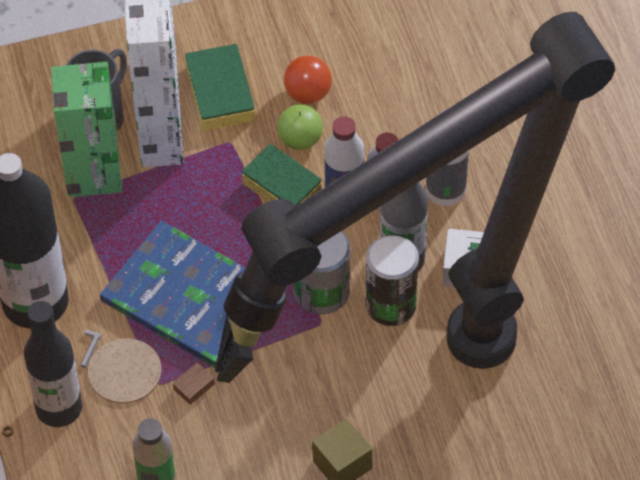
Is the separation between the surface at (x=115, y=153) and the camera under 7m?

yes

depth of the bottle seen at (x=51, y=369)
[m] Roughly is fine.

3.1m

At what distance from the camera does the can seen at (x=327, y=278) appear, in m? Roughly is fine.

3.2m

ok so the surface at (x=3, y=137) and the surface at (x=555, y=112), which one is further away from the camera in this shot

the surface at (x=3, y=137)

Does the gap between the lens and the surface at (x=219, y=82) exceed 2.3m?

yes

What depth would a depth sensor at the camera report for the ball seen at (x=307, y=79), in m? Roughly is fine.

3.4m

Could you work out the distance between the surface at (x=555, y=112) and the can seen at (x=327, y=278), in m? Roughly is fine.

0.5m

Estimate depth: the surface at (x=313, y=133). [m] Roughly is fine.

3.4m

